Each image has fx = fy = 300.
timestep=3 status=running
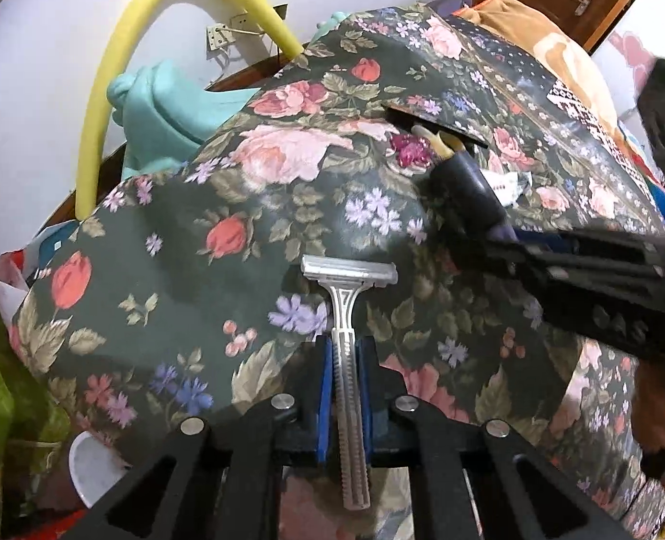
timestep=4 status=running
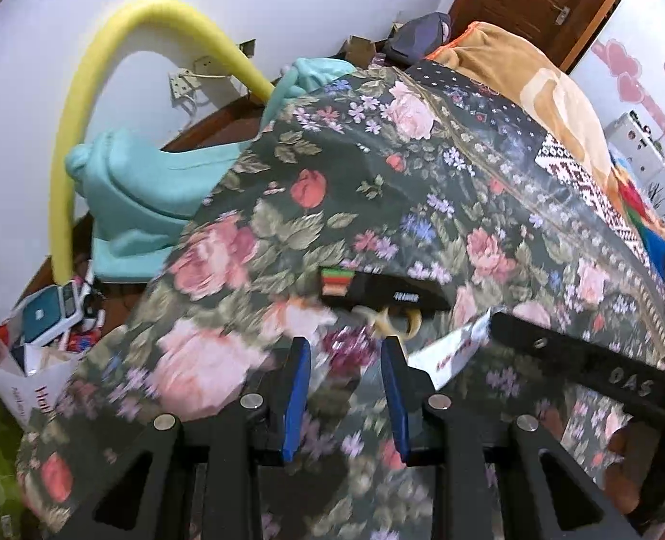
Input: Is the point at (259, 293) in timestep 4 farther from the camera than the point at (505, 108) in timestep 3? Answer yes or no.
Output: No
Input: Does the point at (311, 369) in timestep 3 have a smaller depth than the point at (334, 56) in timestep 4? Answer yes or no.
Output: Yes
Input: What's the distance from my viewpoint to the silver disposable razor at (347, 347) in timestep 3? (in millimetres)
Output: Approx. 117 millimeters
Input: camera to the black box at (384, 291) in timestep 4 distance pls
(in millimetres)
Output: Approx. 152 millimeters
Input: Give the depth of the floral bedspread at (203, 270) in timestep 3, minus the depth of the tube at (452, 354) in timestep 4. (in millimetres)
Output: -40 millimeters
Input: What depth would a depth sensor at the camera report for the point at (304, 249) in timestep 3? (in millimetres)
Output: Approx. 131 millimeters
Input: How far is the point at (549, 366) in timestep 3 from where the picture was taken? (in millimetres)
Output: Approx. 122 millimeters
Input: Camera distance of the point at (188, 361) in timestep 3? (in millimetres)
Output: Approx. 105 millimeters
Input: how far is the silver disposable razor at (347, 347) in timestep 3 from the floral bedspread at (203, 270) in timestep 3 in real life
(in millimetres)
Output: Approx. 70 millimeters
